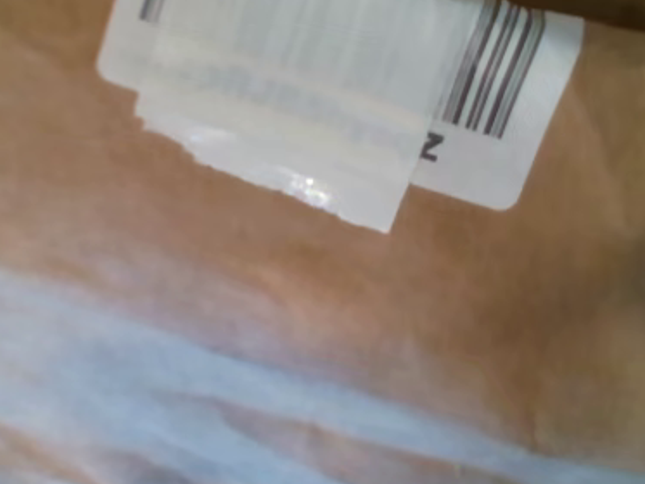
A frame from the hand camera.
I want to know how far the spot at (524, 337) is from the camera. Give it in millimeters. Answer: Around 196 millimetres.
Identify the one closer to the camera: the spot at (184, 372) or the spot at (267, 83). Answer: The spot at (267, 83).
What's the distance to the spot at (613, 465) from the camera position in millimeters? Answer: Around 210 millimetres.
